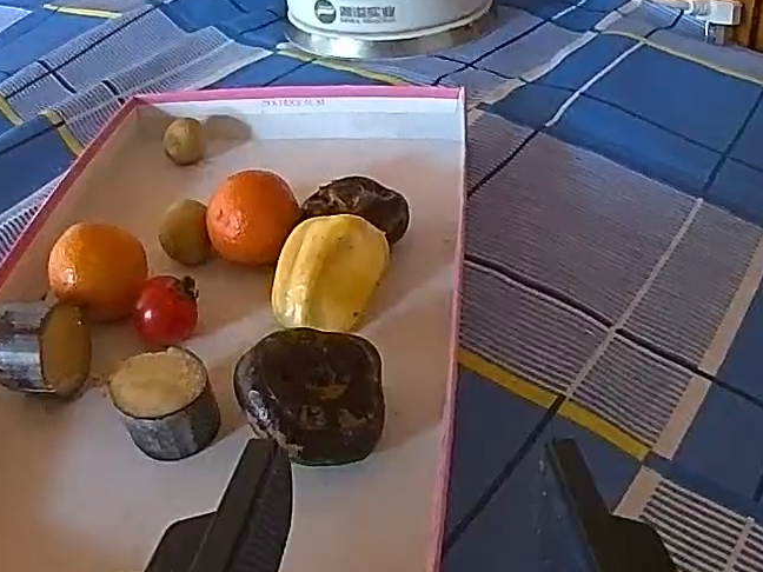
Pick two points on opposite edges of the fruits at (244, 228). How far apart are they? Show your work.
Physical size ≈ 4.2 cm
Edge pixels: (226, 263), (274, 172)
Size in the image = √((274 − 226)² + (263 − 172)²) = 103 px
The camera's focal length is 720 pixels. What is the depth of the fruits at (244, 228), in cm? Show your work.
Distance = focal length × physical size / size in the image = 720 × 4.2 / 103 = 29.4 cm
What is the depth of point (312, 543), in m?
0.208
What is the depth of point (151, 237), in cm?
32.7
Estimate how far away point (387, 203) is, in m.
0.299
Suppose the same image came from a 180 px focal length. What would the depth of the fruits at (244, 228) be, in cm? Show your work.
Distance = focal length × physical size / size in the image = 180 × 4.2 / 103 = 7.3 cm
